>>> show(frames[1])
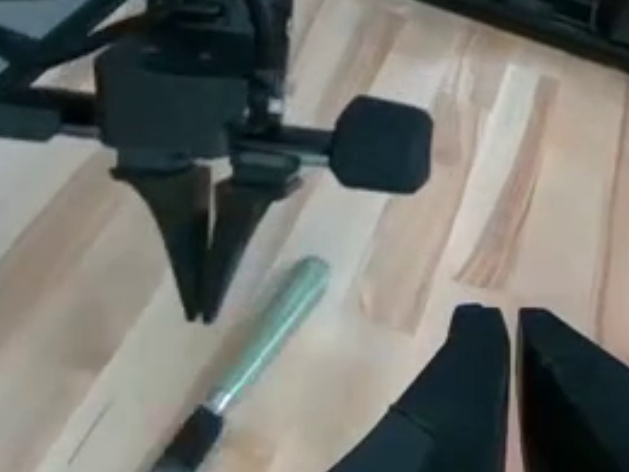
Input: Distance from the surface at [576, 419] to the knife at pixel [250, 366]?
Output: 330 mm
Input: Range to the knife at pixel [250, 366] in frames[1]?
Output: 397 mm
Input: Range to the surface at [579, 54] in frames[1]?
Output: 624 mm
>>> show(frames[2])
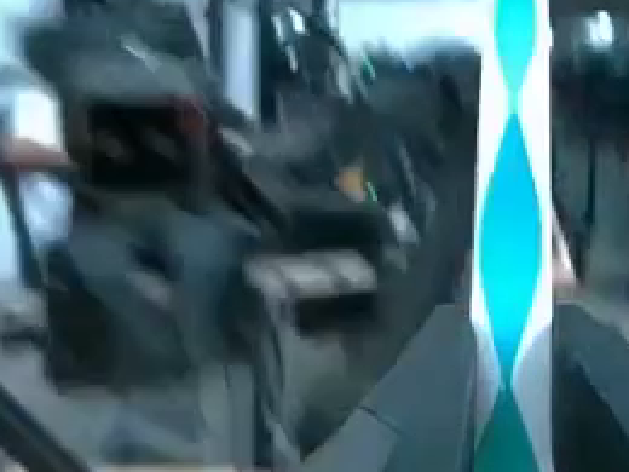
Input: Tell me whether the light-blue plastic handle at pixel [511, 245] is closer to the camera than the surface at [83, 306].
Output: Yes
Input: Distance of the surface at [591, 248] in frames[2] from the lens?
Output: 4014 mm
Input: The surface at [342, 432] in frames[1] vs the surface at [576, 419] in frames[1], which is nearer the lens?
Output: The surface at [576, 419] in frames[1]
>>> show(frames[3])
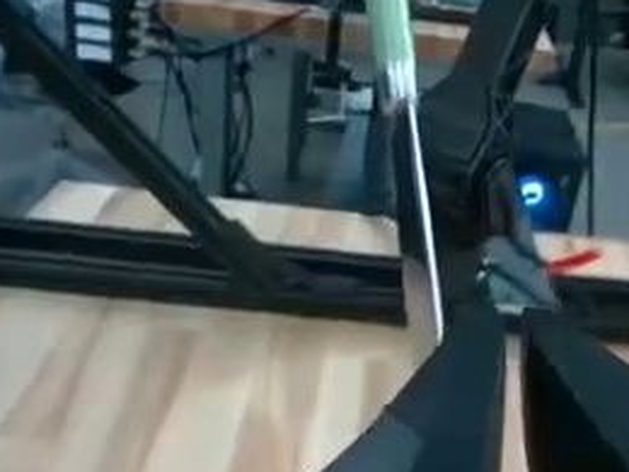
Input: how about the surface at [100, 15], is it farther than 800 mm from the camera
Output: Yes
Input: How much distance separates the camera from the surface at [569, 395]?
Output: 79 mm
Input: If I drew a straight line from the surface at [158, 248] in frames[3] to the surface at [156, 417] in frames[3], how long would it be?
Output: 181 mm
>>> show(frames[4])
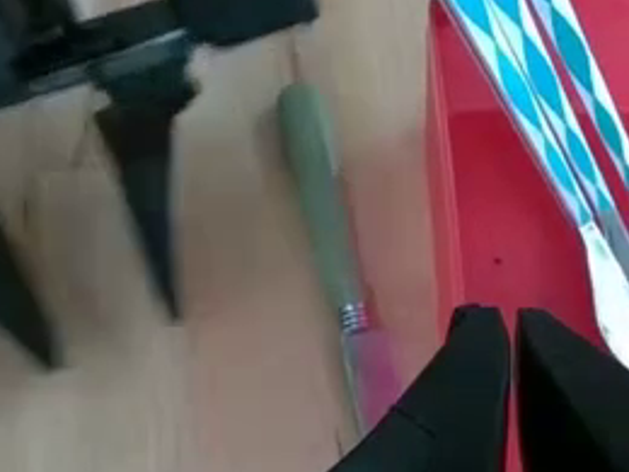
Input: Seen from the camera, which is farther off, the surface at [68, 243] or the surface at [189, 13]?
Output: The surface at [68, 243]
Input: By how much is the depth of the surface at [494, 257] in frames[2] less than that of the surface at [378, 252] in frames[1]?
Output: 360 mm
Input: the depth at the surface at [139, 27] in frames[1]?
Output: 310 mm
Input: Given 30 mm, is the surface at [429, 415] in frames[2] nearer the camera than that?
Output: No
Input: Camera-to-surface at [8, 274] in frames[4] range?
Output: 256 mm
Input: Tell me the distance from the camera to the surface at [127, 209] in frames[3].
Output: 743 mm
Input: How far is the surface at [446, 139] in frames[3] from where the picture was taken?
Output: 526 mm
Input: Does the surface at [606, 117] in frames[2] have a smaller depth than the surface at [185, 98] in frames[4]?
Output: No
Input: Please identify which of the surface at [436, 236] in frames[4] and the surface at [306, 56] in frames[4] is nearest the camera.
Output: The surface at [436, 236] in frames[4]
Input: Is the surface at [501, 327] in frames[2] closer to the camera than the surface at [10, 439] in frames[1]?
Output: Yes
